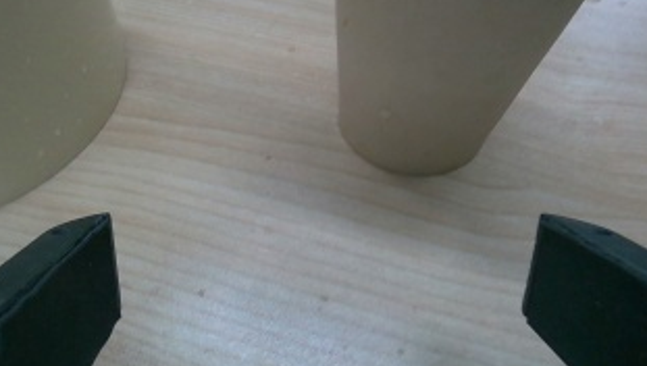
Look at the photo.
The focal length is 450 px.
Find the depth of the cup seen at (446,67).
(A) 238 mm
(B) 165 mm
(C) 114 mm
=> C
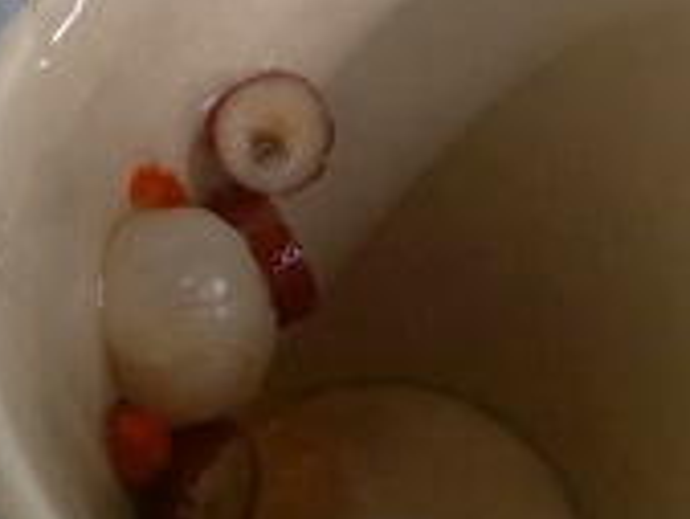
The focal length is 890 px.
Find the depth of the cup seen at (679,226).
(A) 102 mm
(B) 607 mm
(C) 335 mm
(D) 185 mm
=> A
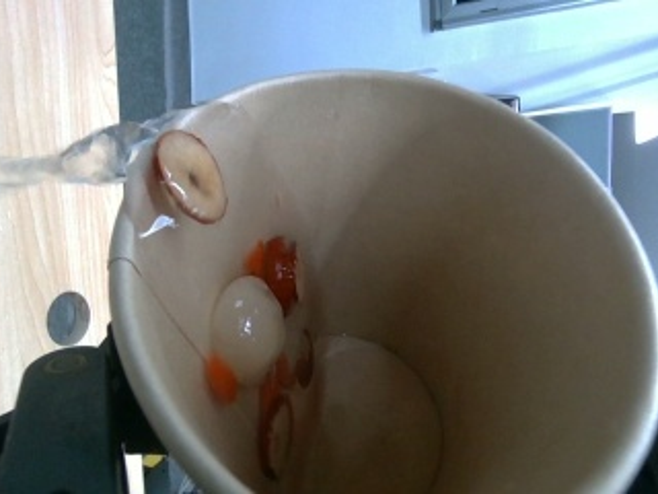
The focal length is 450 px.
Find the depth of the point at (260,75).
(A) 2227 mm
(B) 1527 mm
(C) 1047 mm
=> B
